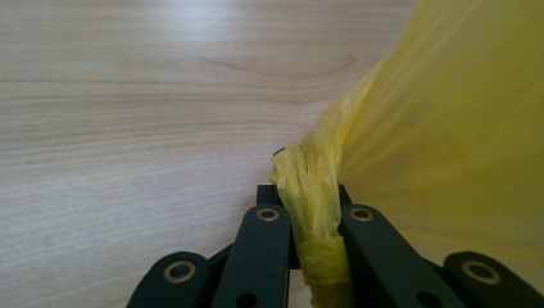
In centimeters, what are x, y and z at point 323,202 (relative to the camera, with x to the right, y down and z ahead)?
(1.6, 1.4, 8.2)

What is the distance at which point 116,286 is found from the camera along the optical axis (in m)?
0.093

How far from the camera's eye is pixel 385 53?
0.194 metres

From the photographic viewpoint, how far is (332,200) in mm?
82

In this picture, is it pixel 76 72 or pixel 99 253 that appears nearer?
pixel 99 253

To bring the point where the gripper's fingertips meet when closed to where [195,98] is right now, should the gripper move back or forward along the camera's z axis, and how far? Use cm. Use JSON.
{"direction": "forward", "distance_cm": 2.1}

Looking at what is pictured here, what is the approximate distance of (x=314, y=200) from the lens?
82 millimetres

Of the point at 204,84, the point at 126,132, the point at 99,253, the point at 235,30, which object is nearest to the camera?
the point at 99,253

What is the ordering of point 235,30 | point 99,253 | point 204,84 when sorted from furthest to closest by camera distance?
point 235,30 → point 204,84 → point 99,253

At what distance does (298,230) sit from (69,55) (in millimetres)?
125

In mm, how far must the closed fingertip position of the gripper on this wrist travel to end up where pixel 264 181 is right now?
20

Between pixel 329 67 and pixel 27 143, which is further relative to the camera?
pixel 329 67

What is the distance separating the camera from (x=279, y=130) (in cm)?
14.0

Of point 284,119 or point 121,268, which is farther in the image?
point 284,119

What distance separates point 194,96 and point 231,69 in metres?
0.027

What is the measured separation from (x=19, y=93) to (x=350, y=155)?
0.463ft

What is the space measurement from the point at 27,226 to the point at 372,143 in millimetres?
140

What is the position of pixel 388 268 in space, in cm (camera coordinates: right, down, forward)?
(2.4, 2.3, 5.6)

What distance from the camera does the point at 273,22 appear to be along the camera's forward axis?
0.172 m

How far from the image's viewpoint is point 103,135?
113 mm

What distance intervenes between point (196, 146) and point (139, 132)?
0.081 ft

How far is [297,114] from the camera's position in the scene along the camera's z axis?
14.8 centimetres

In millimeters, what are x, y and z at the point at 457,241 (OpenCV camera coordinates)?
(88, 42, 130)

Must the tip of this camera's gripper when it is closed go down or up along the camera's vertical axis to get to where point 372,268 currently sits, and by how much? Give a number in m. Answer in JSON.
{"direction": "down", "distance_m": 0.017}

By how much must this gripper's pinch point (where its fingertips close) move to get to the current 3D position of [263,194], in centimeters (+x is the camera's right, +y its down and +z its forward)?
(-1.3, 0.6, -2.5)

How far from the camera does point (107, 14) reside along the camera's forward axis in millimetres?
138

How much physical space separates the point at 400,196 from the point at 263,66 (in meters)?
0.098
